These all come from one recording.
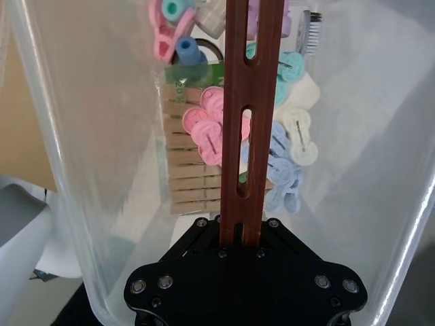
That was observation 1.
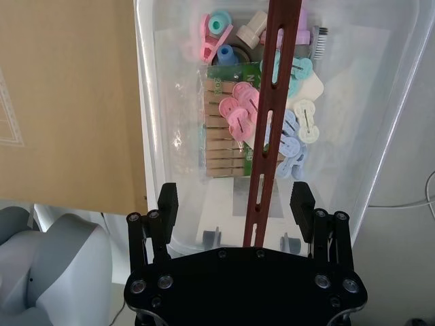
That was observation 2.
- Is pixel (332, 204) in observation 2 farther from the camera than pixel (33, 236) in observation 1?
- no
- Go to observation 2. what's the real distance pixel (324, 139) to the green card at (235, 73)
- about 0.158 m
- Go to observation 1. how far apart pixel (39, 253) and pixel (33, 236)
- about 0.097 m
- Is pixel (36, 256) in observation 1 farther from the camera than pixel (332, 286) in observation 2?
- yes
